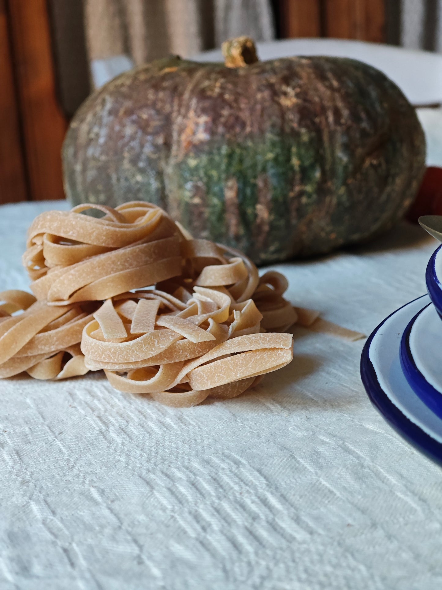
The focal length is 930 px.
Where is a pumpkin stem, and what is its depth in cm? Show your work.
Pixel: (239, 52)
Opposite edges: (223, 53), (256, 51)
Span in pixels = sqrt((256 - 223)**2 + (53 - 51)**2) = 33 px
Physical span ~ 2.5 cm
Depth = focal length * physical span / span in pixels = 930 * 2.5 / 33 = 70.5 cm
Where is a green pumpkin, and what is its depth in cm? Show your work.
Pixel: (251, 151)
Opposite edges: (66, 139), (422, 160)
Span in pixels = sqrt((422 - 66)**2 + (160 - 139)**2) = 357 px
Physical span ~ 26.1 cm
Depth = focal length * physical span / span in pixels = 930 * 26.1 / 357 = 68.0 cm
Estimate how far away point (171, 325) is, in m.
0.49
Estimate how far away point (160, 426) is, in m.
0.47
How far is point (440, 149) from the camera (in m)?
0.93
